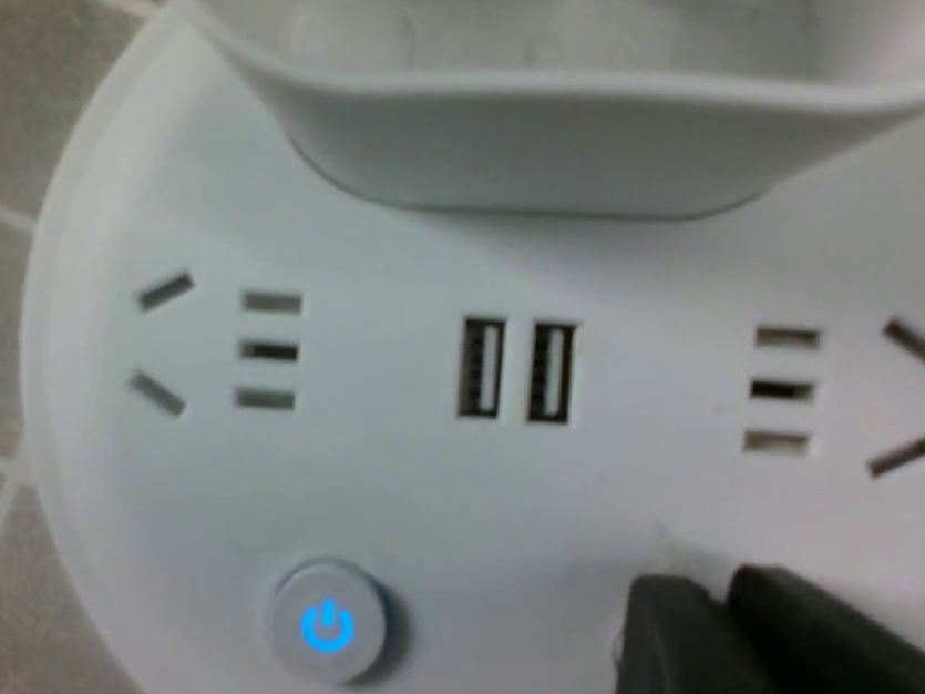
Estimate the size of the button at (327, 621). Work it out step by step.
Actual span ~ 1.6 cm
Edges: (327, 560), (327, 683)
Span in the image = 683 - 560 = 123 px
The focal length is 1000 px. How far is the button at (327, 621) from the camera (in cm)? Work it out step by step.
Distance = focal length * actual span / span in the image = 1000 * 1.6 / 123 = 13.0 cm
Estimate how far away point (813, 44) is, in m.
0.12
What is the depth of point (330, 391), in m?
0.13
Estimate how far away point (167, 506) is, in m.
0.13
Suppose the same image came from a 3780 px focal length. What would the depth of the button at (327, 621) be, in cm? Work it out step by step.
Distance = focal length * actual span / span in the image = 3780 * 1.6 / 123 = 49.2 cm
